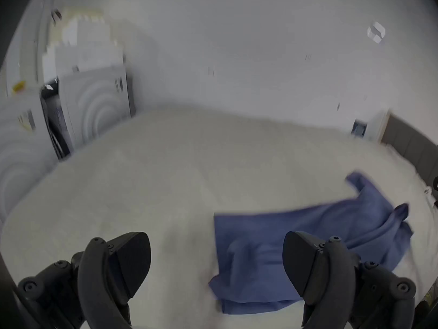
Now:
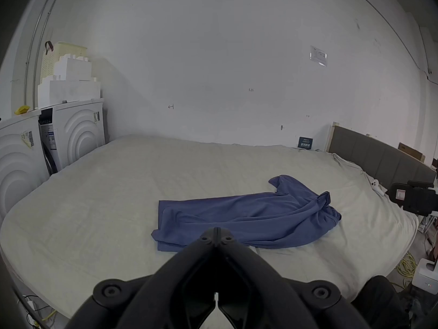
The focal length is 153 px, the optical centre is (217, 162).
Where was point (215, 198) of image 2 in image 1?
[297, 207]
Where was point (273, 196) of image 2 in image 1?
[358, 204]
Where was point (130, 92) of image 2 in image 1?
[160, 55]
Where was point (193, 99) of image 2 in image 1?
[239, 64]
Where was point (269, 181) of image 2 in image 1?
[347, 179]
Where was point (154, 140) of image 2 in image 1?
[190, 111]
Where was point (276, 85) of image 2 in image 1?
[335, 58]
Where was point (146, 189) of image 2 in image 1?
[190, 190]
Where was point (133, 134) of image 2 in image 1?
[164, 105]
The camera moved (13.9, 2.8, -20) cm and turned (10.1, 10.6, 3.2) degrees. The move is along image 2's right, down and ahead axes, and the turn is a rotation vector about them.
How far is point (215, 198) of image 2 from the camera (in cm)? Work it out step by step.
Match in image 1: (297, 207)
Lens distortion: too large to triangulate
Depth by eye ≈ 51.9 cm
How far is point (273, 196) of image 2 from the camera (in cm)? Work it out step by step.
Match in image 1: (358, 204)
Lens distortion: too large to triangulate
Depth by eye ≈ 54.9 cm
